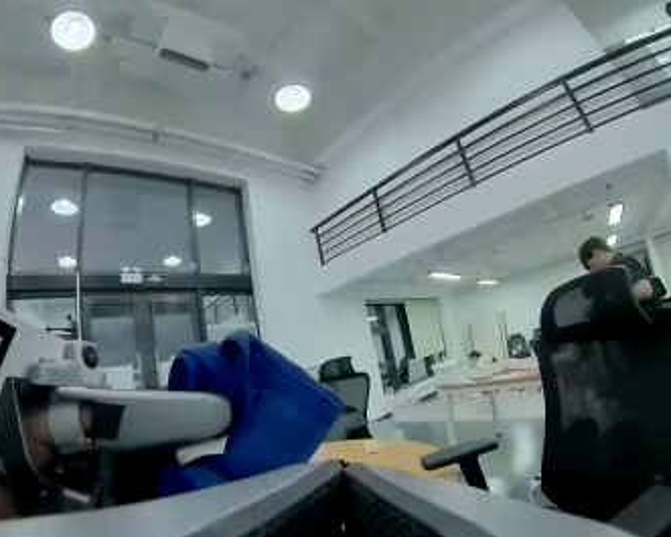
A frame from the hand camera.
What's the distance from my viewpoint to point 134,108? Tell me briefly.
Seen from the camera, point 134,108 lies at a depth of 154.9 inches.
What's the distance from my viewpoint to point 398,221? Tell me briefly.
Seen from the camera, point 398,221 lies at a depth of 177.0 inches.
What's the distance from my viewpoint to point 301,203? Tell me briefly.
Seen from the camera, point 301,203 lies at a depth of 235.8 inches.
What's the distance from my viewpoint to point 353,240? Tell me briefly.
Seen from the camera, point 353,240 lies at a depth of 202.8 inches.
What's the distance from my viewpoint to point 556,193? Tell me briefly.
Seen from the camera, point 556,193 lies at a depth of 114.5 inches.
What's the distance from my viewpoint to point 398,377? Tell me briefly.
Seen from the camera, point 398,377 lies at a depth of 255.6 inches.
